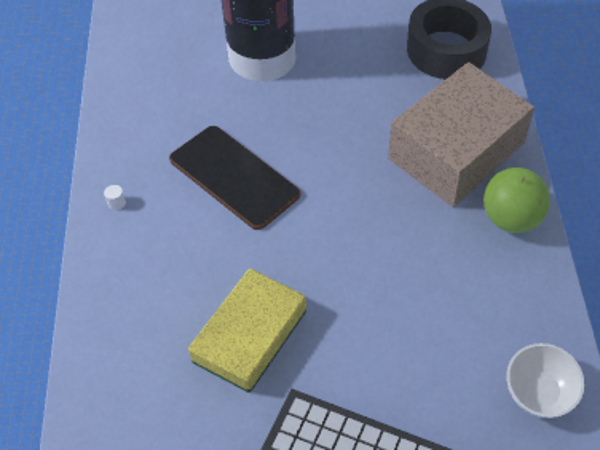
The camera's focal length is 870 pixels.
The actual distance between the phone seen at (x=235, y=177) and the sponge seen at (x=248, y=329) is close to nine inches.
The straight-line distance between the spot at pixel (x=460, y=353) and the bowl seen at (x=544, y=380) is four inches.
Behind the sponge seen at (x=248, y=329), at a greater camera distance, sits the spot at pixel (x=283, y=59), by nine inches.
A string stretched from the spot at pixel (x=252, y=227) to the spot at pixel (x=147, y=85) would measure ten inches.
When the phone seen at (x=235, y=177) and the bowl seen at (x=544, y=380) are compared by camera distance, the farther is the phone.
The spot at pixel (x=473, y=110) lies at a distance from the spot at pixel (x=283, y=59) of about ten inches.
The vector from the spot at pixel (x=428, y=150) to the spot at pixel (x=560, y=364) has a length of eleven inches.
